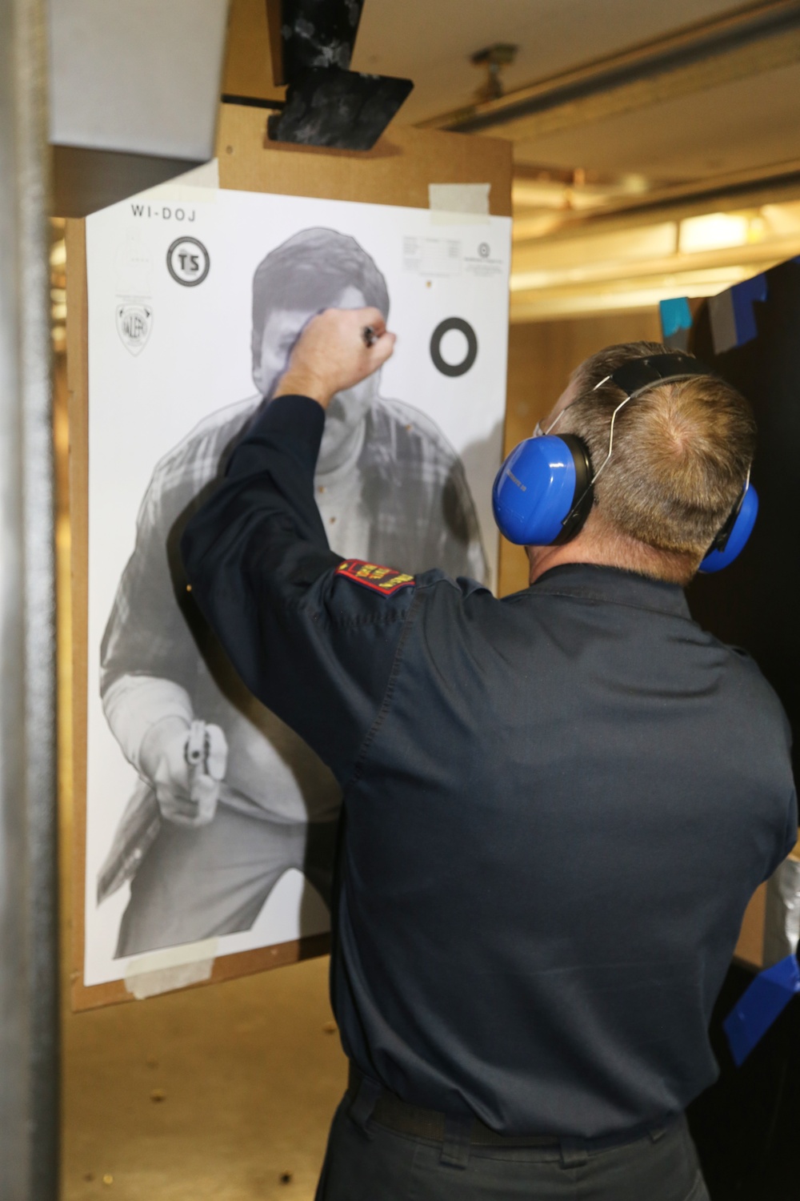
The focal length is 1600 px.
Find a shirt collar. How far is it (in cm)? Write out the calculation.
Location: (613, 588)
Edge pixels: (540, 576), (685, 600)
Span in pixels = √((685 − 540)² + (600 − 576)²) = 147 px
Actual span ≈ 11.7 cm
Distance = focal length × actual span / span in pixels = 1600 × 11.7 / 147 = 127.3 cm
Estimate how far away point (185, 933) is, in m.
1.577
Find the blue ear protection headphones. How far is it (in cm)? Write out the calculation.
Location: (571, 477)
Edge pixels: (492, 492), (749, 472)
Span in pixels = √((749 − 492)² + (492 − 472)²) = 258 px
Actual span ≈ 20.4 cm
Distance = focal length × actual span / span in pixels = 1600 × 20.4 / 258 = 126.5 cm
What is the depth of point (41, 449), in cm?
71.5
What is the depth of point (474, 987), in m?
1.265
